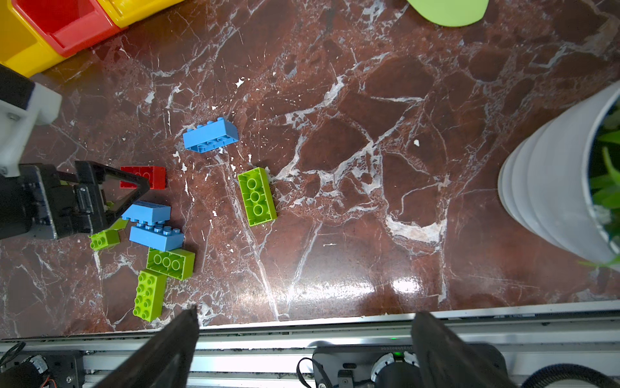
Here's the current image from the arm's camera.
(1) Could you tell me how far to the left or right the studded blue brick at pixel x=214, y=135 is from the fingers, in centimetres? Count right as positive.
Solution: -10.8
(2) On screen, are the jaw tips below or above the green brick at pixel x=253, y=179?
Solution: Below.
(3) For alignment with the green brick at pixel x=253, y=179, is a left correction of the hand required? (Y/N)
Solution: Y.
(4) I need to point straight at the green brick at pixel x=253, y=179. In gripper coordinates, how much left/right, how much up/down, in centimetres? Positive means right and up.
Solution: -5.9, -2.2
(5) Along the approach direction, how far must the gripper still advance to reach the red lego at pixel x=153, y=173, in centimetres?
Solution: 23.4
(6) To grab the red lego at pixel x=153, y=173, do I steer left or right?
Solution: left
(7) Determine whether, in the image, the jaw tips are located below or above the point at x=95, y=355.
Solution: Above.
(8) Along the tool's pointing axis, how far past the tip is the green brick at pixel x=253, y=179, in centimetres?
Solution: 19.6
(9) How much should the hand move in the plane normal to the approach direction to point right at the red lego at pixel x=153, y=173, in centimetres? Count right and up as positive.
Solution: -20.8, -2.7
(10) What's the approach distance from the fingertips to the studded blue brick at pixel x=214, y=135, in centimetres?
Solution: 22.1
